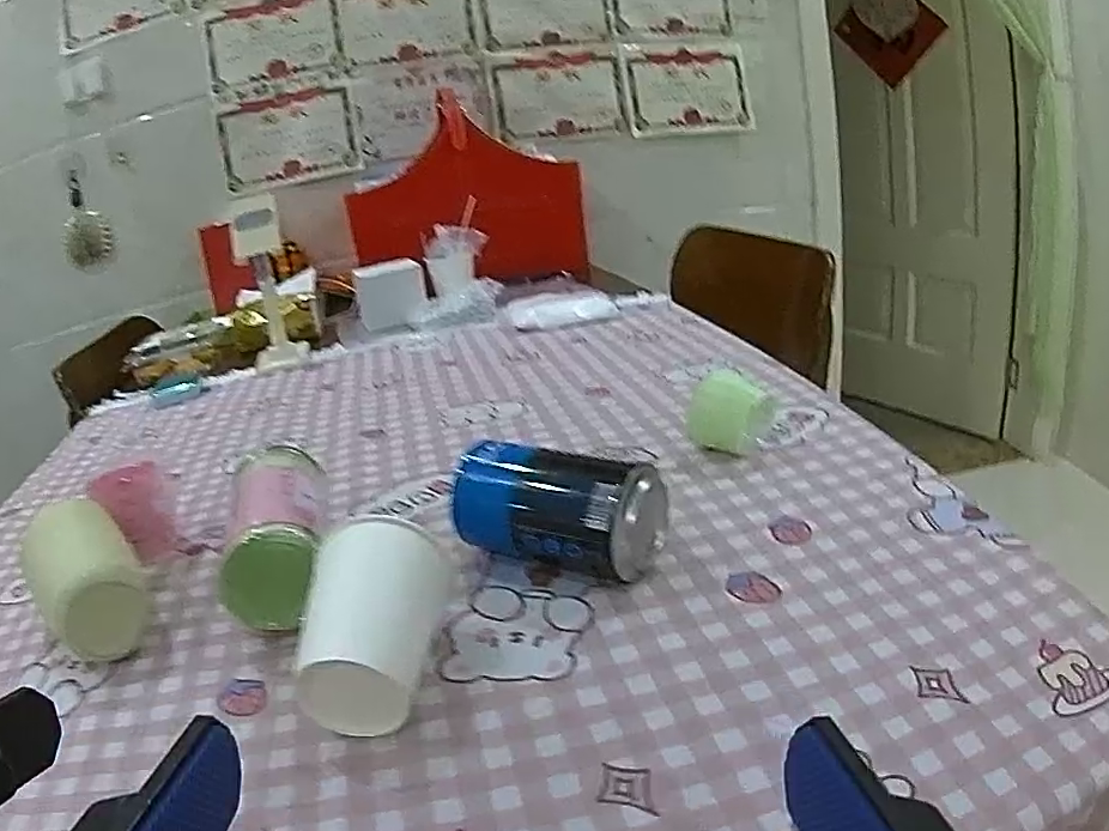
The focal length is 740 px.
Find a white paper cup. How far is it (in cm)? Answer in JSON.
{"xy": [382, 572], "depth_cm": 33.4}
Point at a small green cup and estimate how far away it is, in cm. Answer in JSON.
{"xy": [728, 411], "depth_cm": 50.4}
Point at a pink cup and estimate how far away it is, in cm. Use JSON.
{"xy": [129, 492], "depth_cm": 47.2}
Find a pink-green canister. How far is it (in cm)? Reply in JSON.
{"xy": [276, 486], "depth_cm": 42.8}
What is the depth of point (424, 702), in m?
0.342
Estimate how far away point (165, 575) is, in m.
0.485
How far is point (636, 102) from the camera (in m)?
1.335
